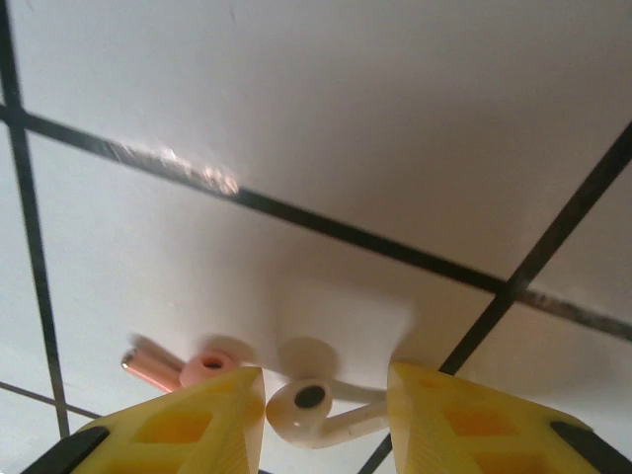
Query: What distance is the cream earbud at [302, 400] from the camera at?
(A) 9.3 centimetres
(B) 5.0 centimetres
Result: A
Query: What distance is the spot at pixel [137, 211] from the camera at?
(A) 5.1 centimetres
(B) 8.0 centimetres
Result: B
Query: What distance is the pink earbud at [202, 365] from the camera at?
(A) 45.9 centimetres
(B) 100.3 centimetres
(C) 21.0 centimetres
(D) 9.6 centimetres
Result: D
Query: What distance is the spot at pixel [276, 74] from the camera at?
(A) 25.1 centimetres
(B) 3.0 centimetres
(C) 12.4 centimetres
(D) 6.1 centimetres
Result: D
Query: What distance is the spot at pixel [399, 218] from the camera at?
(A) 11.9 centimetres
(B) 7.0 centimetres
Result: B
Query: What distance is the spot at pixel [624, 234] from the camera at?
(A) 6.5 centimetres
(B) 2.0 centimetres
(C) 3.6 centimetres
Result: A
